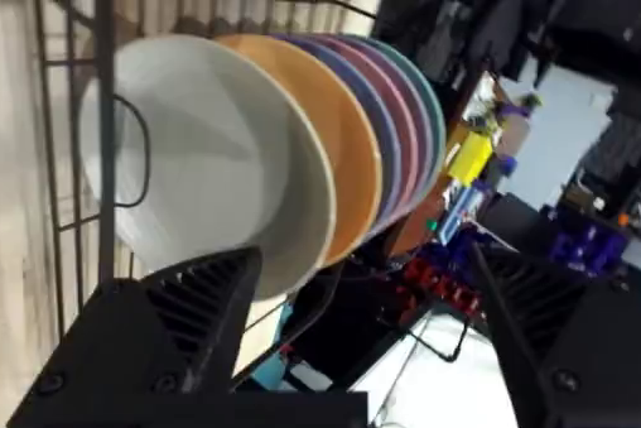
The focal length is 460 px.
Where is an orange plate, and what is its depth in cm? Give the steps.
Pixel: (309, 81)
Opposite edges: (272, 38), (366, 231)
Size in the image = √((366 - 272)² + (231 - 38)²) = 215 px
Actual size ≈ 13.9 cm
Depth = focal length × actual size / size in the image = 460 × 13.9 / 215 = 29.7 cm
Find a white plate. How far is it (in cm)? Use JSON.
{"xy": [242, 193], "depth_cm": 31.4}
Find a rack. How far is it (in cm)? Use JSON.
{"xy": [82, 29], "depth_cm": 27.0}
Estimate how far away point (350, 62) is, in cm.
30.8
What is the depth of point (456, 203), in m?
2.054
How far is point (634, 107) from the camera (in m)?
3.295
